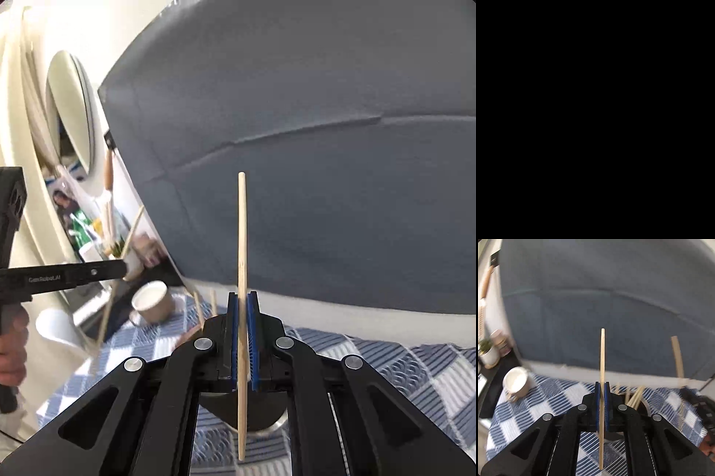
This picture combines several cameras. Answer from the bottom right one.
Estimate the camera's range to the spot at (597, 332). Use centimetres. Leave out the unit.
33.5

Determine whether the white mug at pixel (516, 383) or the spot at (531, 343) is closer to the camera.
white mug at pixel (516, 383)

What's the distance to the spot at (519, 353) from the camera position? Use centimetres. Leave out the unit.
42.5

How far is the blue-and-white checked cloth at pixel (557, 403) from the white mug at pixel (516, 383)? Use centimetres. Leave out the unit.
15.8

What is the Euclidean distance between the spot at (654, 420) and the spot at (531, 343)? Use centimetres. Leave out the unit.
44.6

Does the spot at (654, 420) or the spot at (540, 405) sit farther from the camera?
spot at (540, 405)

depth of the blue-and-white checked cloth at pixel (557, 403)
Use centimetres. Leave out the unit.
34.5

